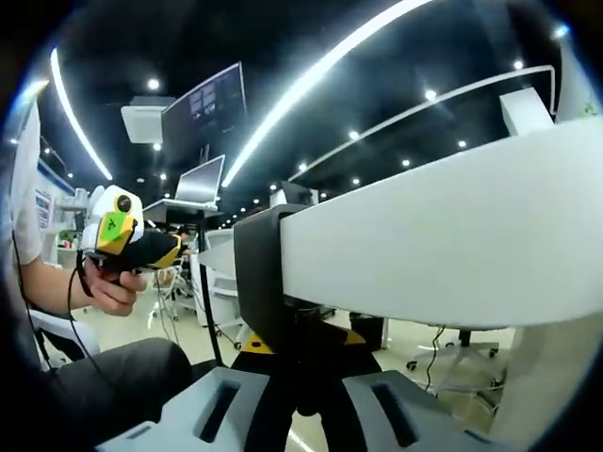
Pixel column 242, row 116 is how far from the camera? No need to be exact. 72 cm.
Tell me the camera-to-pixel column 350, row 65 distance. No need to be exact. 188 cm.
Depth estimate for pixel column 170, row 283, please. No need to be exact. 175 cm.
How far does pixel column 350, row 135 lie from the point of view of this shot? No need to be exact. 334 cm.
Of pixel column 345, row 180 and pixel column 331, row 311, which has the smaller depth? Pixel column 331, row 311.
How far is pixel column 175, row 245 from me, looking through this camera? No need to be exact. 11 cm.
